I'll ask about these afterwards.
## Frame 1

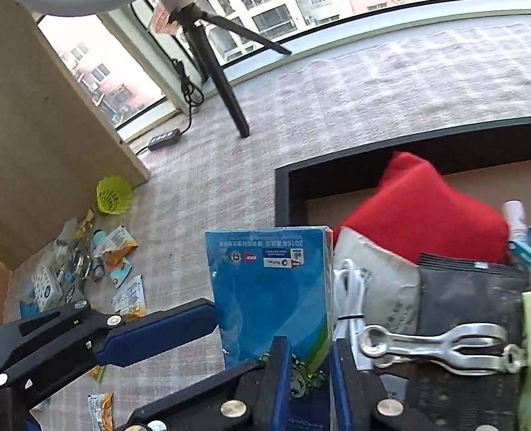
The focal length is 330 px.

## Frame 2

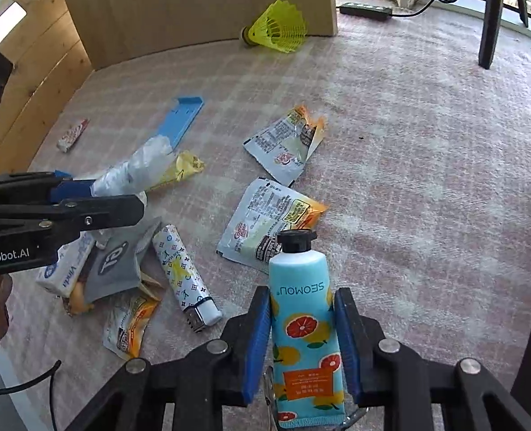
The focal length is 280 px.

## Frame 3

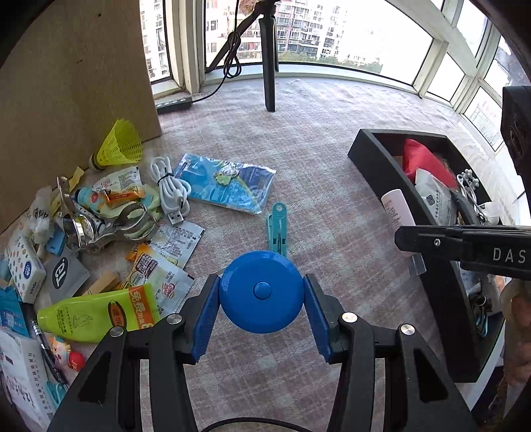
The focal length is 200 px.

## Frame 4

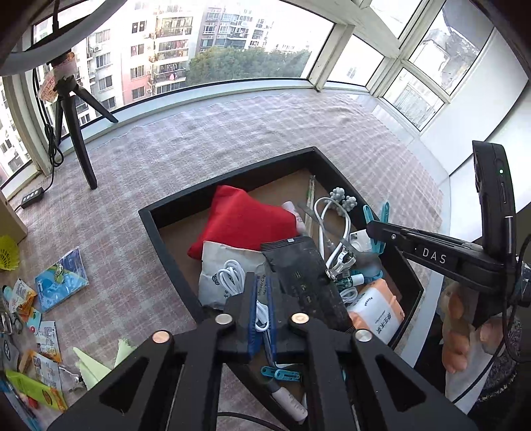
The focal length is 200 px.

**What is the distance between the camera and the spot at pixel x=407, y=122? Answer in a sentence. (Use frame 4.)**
The camera sees the spot at pixel x=407, y=122 at a depth of 953 mm.

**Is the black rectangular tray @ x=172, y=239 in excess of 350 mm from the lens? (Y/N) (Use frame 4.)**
N

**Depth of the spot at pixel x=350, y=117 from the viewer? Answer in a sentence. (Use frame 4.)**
Seen from the camera, the spot at pixel x=350, y=117 lies at a depth of 613 mm.

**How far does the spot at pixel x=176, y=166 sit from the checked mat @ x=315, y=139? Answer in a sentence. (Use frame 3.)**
In the real scene, the checked mat @ x=315, y=139 and the spot at pixel x=176, y=166 are separated by 182 mm, point to point.

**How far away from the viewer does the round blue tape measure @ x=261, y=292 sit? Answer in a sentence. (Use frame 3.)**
The camera's distance to the round blue tape measure @ x=261, y=292 comes out to 107 mm.

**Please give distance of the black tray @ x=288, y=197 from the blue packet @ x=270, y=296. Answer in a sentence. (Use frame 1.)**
The real-world distance between the black tray @ x=288, y=197 and the blue packet @ x=270, y=296 is approximately 156 mm.

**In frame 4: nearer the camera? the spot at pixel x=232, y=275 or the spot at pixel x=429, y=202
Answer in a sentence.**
Of the spot at pixel x=232, y=275 and the spot at pixel x=429, y=202, the camera is closer to the spot at pixel x=232, y=275.

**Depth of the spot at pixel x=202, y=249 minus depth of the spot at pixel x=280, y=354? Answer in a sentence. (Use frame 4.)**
The spot at pixel x=202, y=249 is more remote from the camera than the spot at pixel x=280, y=354 by 158 mm.

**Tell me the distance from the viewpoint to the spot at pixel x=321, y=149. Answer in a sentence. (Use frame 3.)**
Seen from the camera, the spot at pixel x=321, y=149 lies at a depth of 246 mm.

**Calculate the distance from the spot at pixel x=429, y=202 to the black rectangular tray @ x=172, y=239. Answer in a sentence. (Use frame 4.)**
Measured point to point, the spot at pixel x=429, y=202 and the black rectangular tray @ x=172, y=239 are 757 mm apart.

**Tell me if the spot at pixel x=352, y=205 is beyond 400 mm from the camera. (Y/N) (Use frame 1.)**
N

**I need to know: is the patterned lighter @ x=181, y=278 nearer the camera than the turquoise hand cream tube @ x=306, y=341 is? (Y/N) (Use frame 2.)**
N

